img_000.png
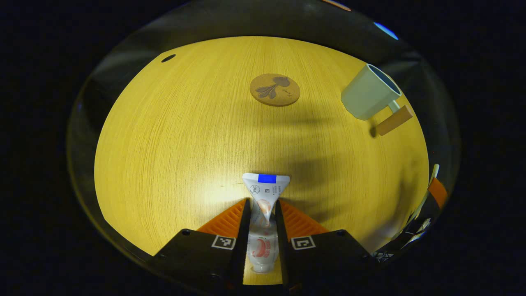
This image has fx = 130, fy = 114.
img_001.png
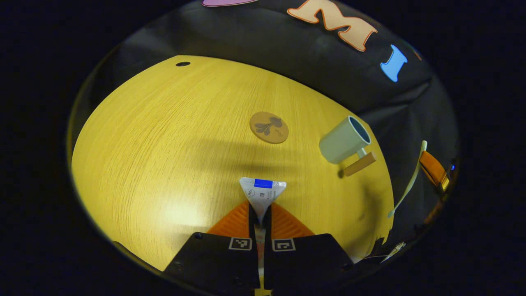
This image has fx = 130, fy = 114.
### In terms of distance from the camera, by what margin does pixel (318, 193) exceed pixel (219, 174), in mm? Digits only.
46

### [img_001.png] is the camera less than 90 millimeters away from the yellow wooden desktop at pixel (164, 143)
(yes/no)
no

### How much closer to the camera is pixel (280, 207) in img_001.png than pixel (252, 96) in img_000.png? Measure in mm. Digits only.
73

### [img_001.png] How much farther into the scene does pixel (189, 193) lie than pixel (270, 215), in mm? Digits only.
39

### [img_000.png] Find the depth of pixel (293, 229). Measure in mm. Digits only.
85

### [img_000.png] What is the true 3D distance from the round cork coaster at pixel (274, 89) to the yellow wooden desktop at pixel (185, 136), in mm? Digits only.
172

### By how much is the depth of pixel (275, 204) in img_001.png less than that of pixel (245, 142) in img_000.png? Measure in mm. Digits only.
43

